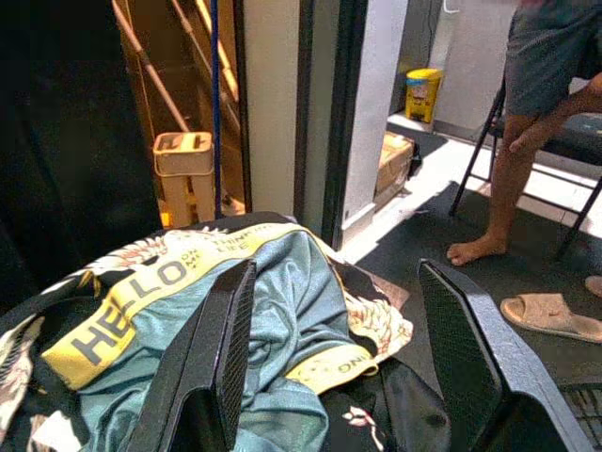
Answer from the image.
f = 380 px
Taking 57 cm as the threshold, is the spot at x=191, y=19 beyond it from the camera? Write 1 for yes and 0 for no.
1
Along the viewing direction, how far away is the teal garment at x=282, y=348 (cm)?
24.6 cm
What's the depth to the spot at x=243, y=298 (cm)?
9.5 cm
